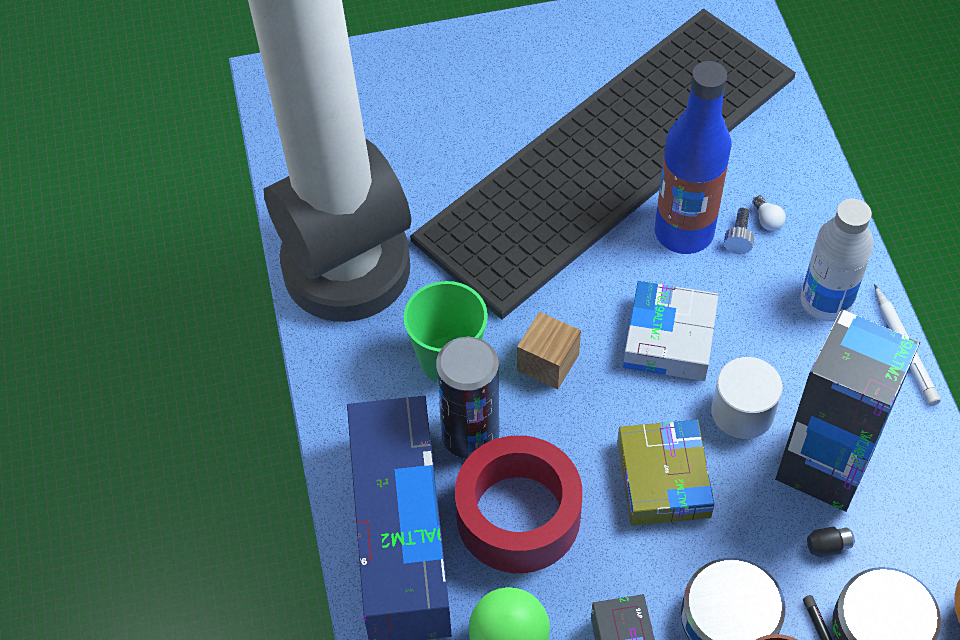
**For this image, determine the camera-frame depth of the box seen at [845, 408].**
1.25 m

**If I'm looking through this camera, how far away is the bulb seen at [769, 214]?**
1.53 m

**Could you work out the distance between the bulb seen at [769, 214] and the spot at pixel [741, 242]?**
0.04 m

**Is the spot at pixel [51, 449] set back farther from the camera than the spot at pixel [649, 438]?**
Yes

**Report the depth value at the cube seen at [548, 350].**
1.43 m

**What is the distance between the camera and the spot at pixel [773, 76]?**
1.63 m

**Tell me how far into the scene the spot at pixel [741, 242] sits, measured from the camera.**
1.52 m

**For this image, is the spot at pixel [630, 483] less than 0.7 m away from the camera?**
No

